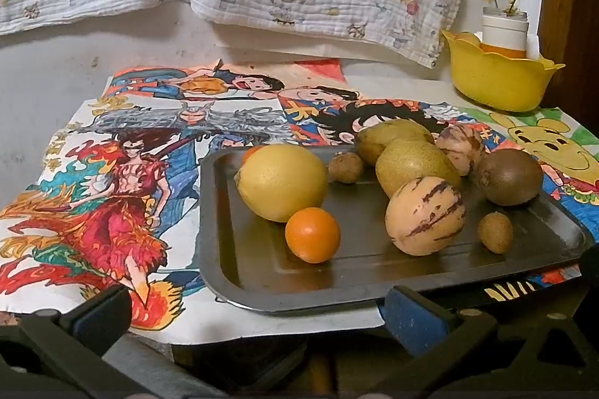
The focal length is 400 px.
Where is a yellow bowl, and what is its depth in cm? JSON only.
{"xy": [496, 81], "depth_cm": 51.1}
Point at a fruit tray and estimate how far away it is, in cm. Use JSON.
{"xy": [247, 262], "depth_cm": 25.1}
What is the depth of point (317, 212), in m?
0.245
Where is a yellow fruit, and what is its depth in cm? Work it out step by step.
Pixel: (282, 180)
Opposite edges: (242, 199), (321, 162)
Apparent size = √((321 - 242)² + (199 - 162)²) = 87 px
True size ≈ 5.9 cm
Distance from the camera = focal length × true size / apparent size = 400 × 5.9 / 87 = 27.1 cm
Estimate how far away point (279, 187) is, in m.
0.257
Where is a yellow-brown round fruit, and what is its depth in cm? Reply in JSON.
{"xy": [425, 213], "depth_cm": 22.9}
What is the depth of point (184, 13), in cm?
58.5
